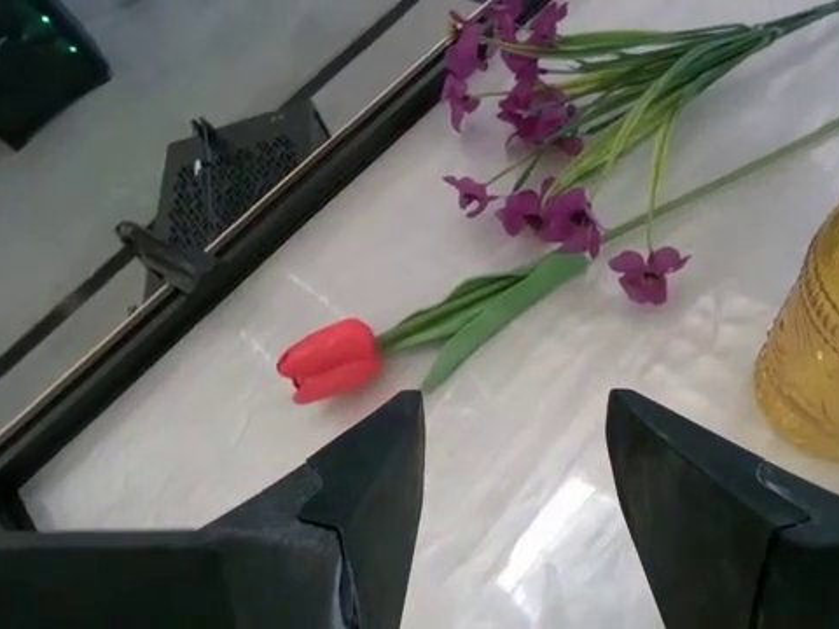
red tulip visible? Yes.
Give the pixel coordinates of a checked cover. Not in frame.
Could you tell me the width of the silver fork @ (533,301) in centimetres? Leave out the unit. Not in view.
